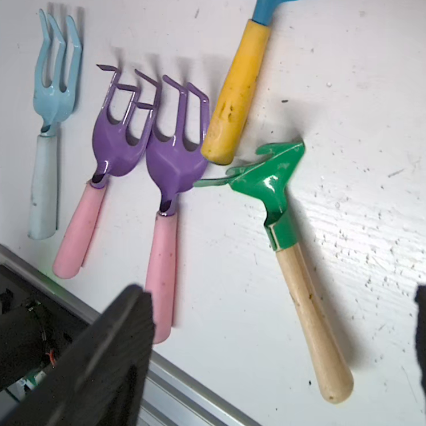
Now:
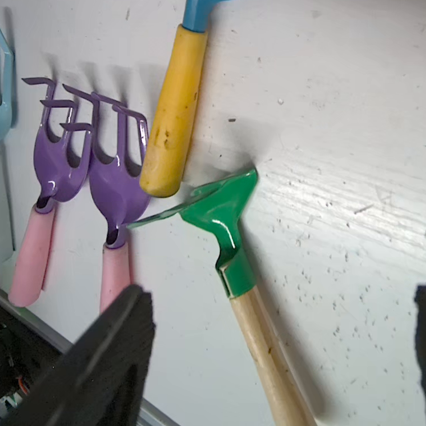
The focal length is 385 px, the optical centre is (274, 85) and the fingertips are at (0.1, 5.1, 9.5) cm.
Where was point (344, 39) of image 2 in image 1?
[386, 33]
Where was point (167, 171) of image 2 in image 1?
[227, 140]
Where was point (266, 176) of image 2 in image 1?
[312, 147]
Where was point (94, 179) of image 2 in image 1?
[151, 155]
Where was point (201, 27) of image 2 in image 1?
[267, 22]
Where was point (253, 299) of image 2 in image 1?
[296, 253]
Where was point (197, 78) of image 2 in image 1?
[259, 64]
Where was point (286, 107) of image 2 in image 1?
[334, 89]
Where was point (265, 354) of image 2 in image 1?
[306, 300]
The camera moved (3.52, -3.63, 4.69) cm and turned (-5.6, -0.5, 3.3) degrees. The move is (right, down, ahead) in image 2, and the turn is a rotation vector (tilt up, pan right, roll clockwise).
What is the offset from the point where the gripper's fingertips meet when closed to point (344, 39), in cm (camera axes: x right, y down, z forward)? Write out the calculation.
Match in image 1: (386, 33)
Lens distortion: small
Without the rotation = (386, 33) rotated by (5.6, 0.5, -3.3) degrees = (387, -13)
Shift in y = -13 - 39 = -52 px
Pixels from centre = -13 - 85 = -98 px
Depth = (focal length × move down - pixels from centre × move ahead) / shift = (385 × (-3.63) - (-98) × 4.69) / (-52) = (-1397.55 - (-459.62)) / (-52) = -937.93 / (-52) = 18.0 cm
Right of the camera ≈ 3.3 cm
Down from the camera ≈ -2.0 cm
From the fingertips = (right, down, depth) - fingertips = (3.3, -2.0, 18.0) - (0.1, 5.1, 9.5) = (3.2, -7.1, 8.5) cm
Between the fingers? no
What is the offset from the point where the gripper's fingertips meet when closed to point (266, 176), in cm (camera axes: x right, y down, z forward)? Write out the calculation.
Match in image 1: (312, 147)
Lens distortion: small
Without the rotation = (312, 147) rotated by (5.6, 0.5, -3.3) degrees = (317, 107)
Shift in y = 107 - 176 = -69 px
Pixels from centre = 107 - 85 = 22 px
Depth = (focal length × move down - pixels from centre × move ahead) / shift = (385 × (-3.63) - 22 × 4.69) / (-69) = (-1397.55 - 103.18) / (-69) = -1500.73 / (-69) = 21.7 cm
Right of the camera ≈ -0.4 cm
Down from the camera ≈ 4.8 cm
From the fingertips = (right, down, depth) - fingertips = (-0.4, 4.8, 21.7) - (0.1, 5.1, 9.5) = (-0.5, -0.3, 12.2) cm
Between the fingers? no
